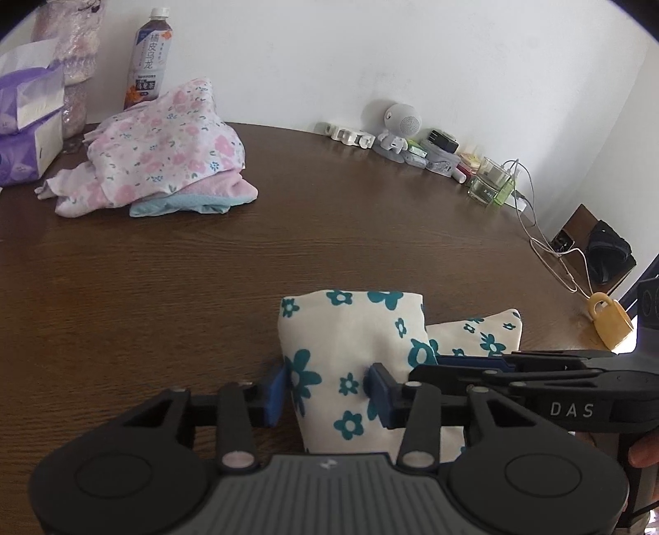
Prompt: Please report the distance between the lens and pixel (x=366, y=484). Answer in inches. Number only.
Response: 2.1

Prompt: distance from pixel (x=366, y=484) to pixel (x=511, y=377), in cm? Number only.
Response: 11.6

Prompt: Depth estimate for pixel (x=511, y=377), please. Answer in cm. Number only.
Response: 13.2

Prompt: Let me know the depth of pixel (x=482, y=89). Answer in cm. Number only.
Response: 60.9

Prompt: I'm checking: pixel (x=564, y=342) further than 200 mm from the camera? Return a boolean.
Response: true

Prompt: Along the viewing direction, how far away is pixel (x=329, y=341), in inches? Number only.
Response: 6.2

